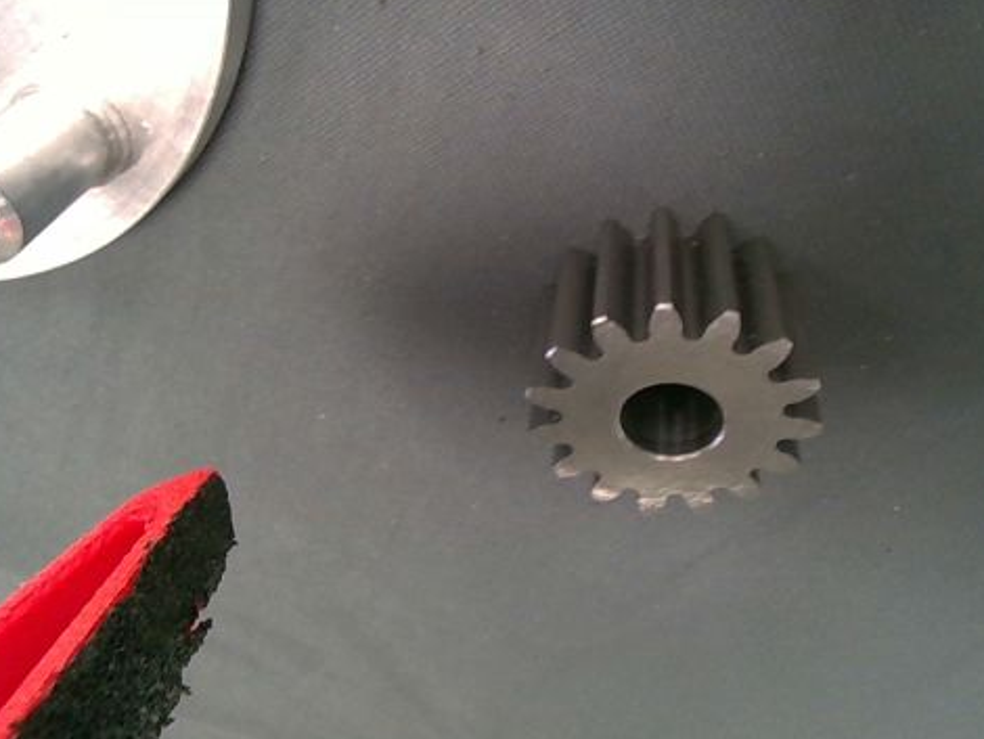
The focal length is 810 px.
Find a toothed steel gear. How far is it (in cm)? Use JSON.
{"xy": [702, 350], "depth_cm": 11.0}
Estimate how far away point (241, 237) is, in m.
0.135
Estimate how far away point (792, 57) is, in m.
0.109
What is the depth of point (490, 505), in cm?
17.0
